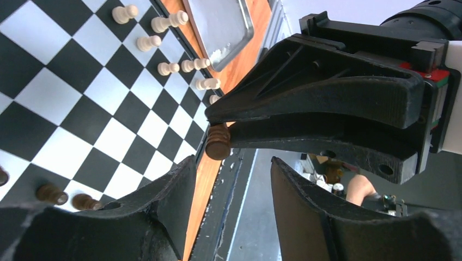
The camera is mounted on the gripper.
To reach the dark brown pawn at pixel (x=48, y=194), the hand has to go left.
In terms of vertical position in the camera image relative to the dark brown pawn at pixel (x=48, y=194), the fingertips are further up.
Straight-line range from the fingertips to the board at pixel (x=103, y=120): 16.2 cm.
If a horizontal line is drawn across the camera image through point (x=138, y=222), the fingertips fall above it.
